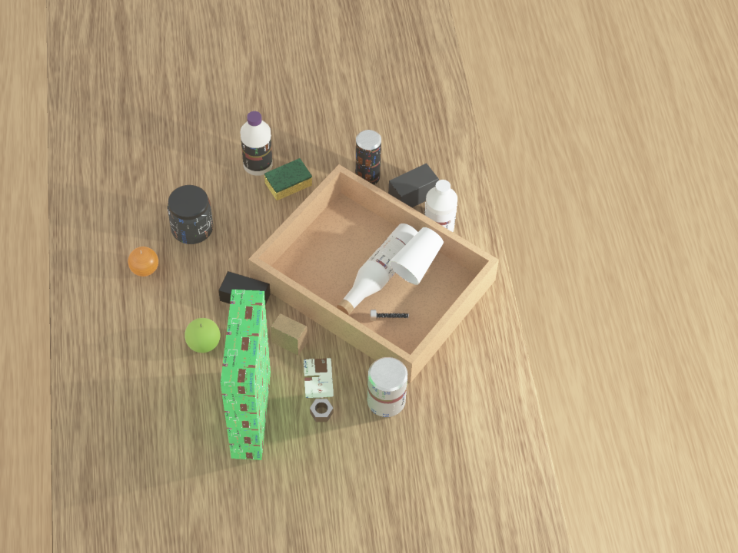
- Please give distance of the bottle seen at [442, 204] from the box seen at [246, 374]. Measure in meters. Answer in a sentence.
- Between the bottle seen at [442, 204] and the box seen at [246, 374], the distance is 0.64 meters.
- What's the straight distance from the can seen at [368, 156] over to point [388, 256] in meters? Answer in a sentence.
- From the can seen at [368, 156] to point [388, 256] it is 0.23 meters.
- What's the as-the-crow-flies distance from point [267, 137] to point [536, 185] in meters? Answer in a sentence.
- Between point [267, 137] and point [536, 185], the distance is 1.39 meters.
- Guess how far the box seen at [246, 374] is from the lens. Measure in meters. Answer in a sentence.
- The distance between the camera and the box seen at [246, 374] comes out to 2.42 meters.
